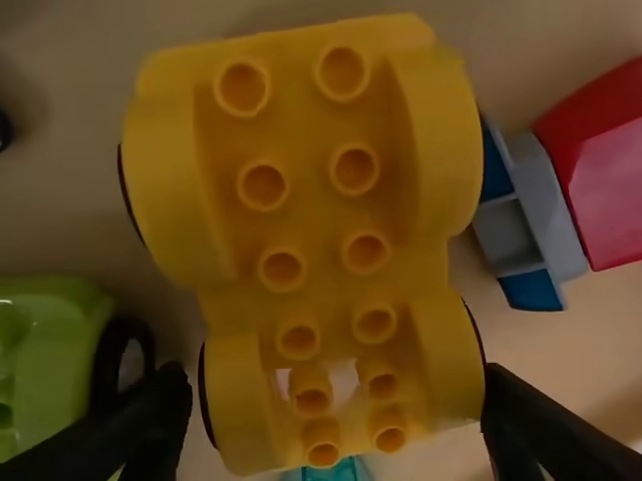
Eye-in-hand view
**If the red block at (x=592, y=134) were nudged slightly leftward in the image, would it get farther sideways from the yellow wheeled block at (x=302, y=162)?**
No.

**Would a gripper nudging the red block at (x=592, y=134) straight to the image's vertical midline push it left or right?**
Left.

